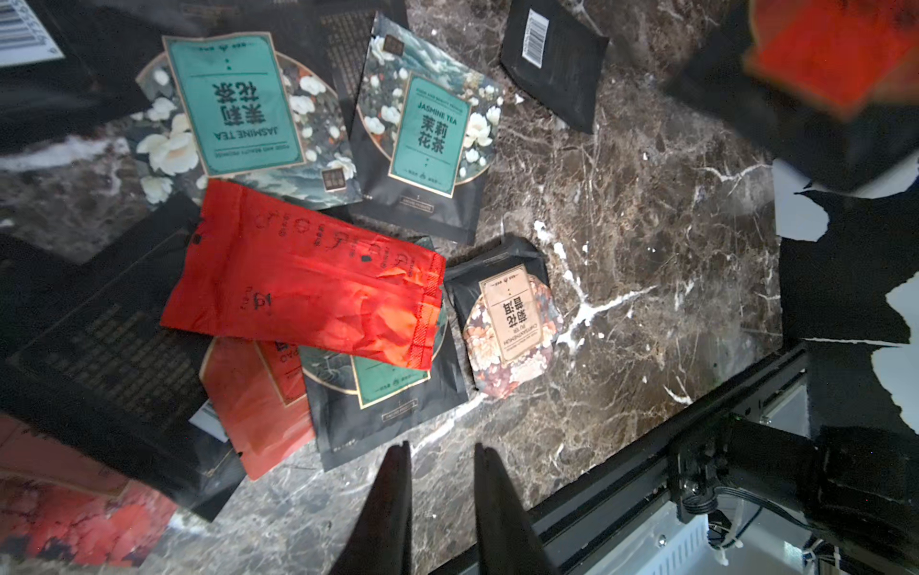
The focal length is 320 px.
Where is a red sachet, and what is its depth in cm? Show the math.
Position in the image: (292, 276)
Edges: (295, 343), (319, 213)
Apparent span = √((319 - 295)² + (343 - 213)²) = 132 px
True span ≈ 5.0 cm
Depth = focal length × true span / apparent span = 320 × 5.0 / 132 = 12.1 cm
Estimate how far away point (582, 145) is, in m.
0.245
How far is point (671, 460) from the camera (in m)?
0.295
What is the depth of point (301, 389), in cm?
13.6
